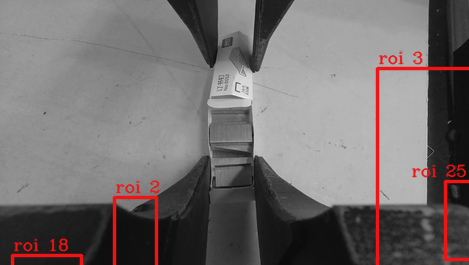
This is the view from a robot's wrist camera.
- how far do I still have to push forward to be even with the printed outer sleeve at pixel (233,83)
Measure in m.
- 0.041 metres.
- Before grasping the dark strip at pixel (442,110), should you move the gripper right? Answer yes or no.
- Yes.
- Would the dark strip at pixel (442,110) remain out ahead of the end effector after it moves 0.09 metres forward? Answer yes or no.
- No.
